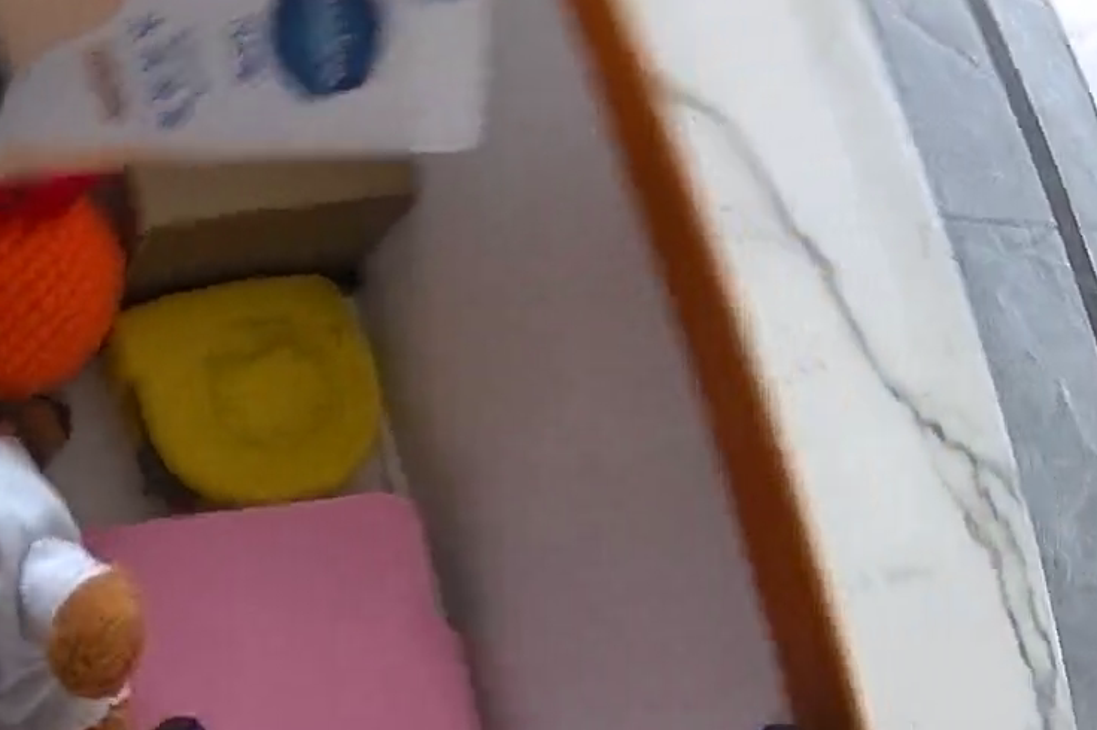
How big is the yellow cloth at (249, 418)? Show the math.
Real size ≈ 5.1 cm
Opposite edges: (232, 283), (260, 504)
Size in the image = √((260 - 232)² + (504 - 283)²) = 223 px
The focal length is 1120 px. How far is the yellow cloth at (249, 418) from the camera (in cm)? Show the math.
Depth = focal length · real size / size in the image = 1120 · 5.1 / 223 = 25.6 cm
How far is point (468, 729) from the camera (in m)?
0.253
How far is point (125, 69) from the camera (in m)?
0.128
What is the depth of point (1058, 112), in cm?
126.1
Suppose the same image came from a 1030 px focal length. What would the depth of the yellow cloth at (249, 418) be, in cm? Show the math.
Depth = focal length · real size / size in the image = 1030 · 5.1 / 223 = 23.6 cm
